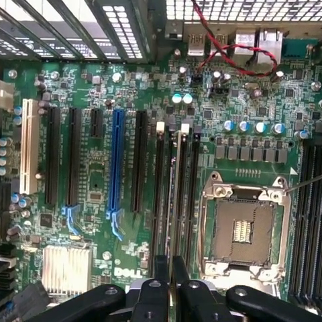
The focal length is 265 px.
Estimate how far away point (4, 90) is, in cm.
23.5
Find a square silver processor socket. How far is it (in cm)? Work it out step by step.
Location: (243, 229)
Edge pixels: (198, 229), (287, 236)
Size in pixels = √((287 - 198)² + (236 - 229)²) = 89 px
Physical size ≈ 7.7 cm
Distance from the camera = focal length · physical size / size in pixels = 265 · 7.7 / 89 = 22.9 cm
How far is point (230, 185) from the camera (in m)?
0.230
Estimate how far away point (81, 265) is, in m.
0.243
